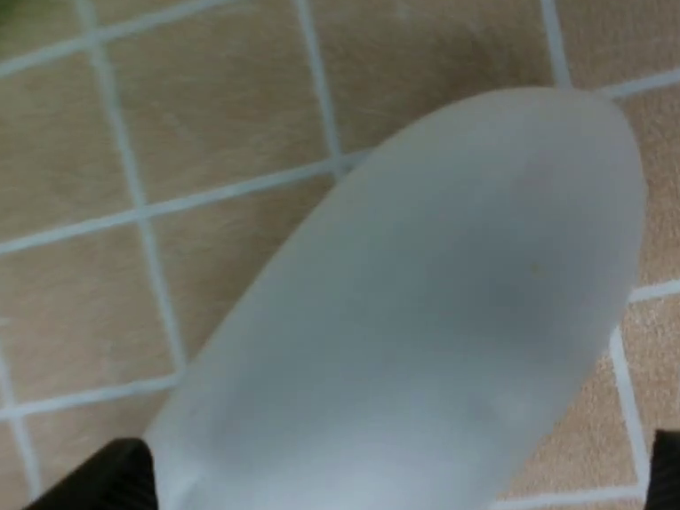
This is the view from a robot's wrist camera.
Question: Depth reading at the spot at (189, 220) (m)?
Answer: 0.205

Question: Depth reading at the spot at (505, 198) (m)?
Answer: 0.140

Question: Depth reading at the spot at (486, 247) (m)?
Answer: 0.139

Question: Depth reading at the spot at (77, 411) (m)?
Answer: 0.219

